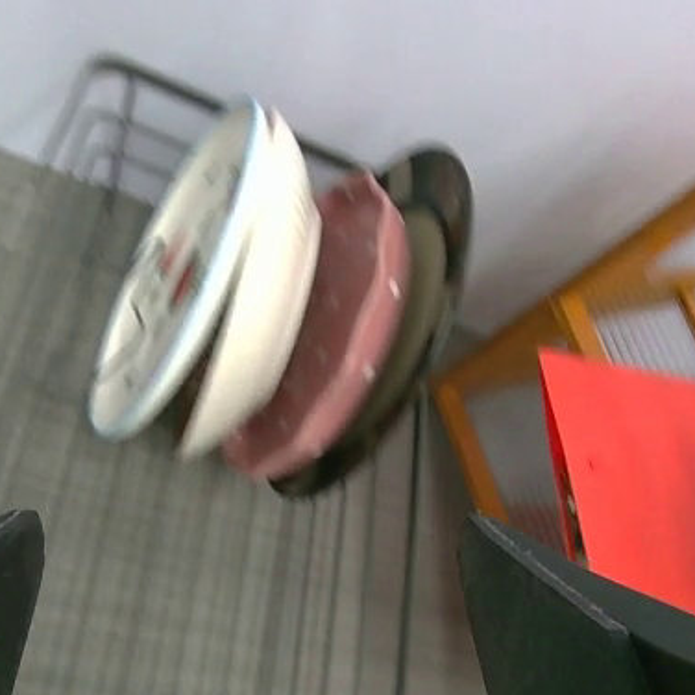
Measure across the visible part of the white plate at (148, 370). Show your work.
Physical span ≈ 19.6 cm
Edges: (116, 437), (251, 100)
Span in pixels = √((251 - 116)² + (437 - 100)²) = 363 px
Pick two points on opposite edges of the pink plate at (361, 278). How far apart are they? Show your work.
Physical span ≈ 16.5 cm
Edges: (277, 476), (385, 193)
Span in pixels = √((385 - 277)² + (476 - 193)²) = 303 px
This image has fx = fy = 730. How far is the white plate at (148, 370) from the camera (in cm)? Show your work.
Distance from the camera = focal length × physical span / span in pixels = 730 × 19.6 / 363 = 39.4 cm
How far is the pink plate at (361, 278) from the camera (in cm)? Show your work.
Distance from the camera = focal length × physical span / span in pixels = 730 × 16.5 / 303 = 39.8 cm
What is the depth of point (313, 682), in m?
0.477
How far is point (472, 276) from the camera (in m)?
0.592
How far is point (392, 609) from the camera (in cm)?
51.9
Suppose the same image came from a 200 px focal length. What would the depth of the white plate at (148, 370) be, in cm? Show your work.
Distance from the camera = focal length × physical span / span in pixels = 200 × 19.6 / 363 = 10.8 cm
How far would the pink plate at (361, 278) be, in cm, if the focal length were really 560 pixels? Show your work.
Distance from the camera = focal length × physical span / span in pixels = 560 × 16.5 / 303 = 30.5 cm
